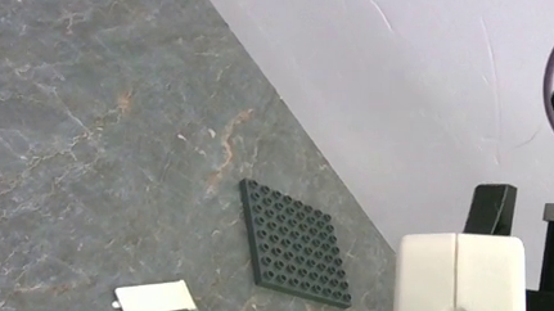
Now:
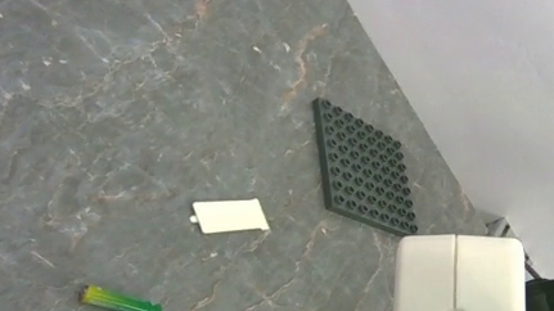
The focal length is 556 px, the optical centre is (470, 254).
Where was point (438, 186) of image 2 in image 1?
[372, 255]
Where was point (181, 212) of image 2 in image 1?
[103, 299]
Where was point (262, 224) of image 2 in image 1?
[189, 304]
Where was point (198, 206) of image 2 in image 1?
[121, 291]
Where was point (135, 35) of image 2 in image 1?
[54, 131]
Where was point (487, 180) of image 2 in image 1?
hidden
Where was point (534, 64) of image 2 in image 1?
[455, 134]
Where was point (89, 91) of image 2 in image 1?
[5, 188]
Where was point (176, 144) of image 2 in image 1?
[98, 233]
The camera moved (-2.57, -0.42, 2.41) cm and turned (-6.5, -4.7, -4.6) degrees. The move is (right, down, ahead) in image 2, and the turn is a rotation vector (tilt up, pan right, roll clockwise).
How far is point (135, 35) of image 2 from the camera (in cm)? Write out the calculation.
Match in image 1: (54, 131)
Lens distortion: too large to triangulate
Depth ≈ 40.9 cm
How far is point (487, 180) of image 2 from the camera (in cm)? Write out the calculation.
Match in image 1: hidden, so can't triangulate
Depth ≈ 84.2 cm
